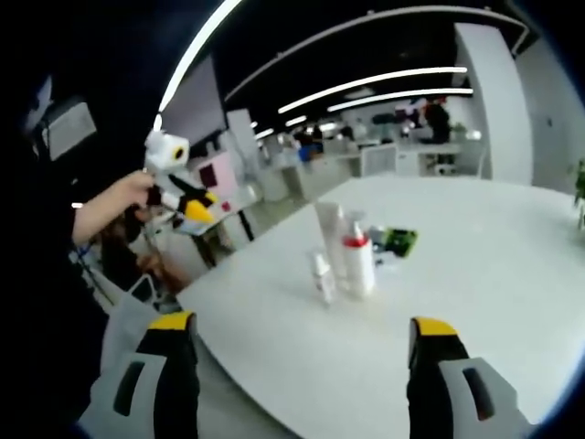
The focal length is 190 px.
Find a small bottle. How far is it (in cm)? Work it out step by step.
Pixel: (358, 251)
Endpoints: (344, 260), (373, 257)
Apparent size = sqrt((373 - 344)**2 + (260 - 257)**2) = 29 px
Actual size ~ 4.9 cm
Distance = focal length * actual size / apparent size = 190 * 4.9 / 29 = 32.1 cm
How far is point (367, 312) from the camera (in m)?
0.313
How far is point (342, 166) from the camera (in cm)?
263.6
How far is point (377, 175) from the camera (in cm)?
185.4
